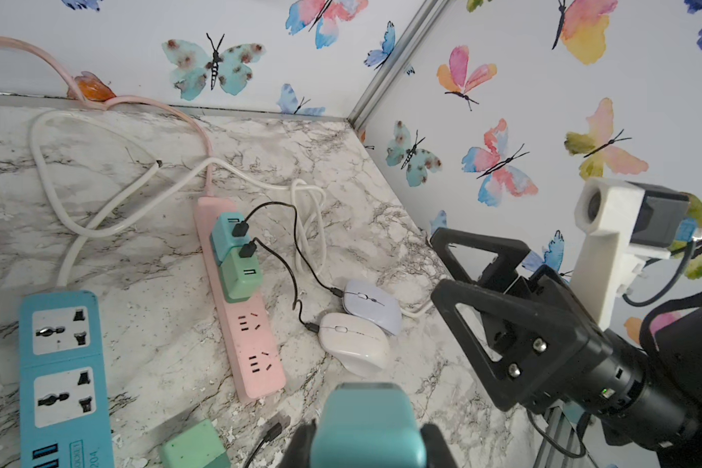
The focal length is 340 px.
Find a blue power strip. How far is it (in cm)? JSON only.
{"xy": [66, 431], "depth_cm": 24.4}
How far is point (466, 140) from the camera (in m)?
0.705
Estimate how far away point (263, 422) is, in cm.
35.4
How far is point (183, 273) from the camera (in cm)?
38.5
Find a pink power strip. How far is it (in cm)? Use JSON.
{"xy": [246, 326], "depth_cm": 36.5}
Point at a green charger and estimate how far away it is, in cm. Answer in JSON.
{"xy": [195, 456], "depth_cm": 28.3}
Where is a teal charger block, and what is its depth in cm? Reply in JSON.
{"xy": [368, 441], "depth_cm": 7.6}
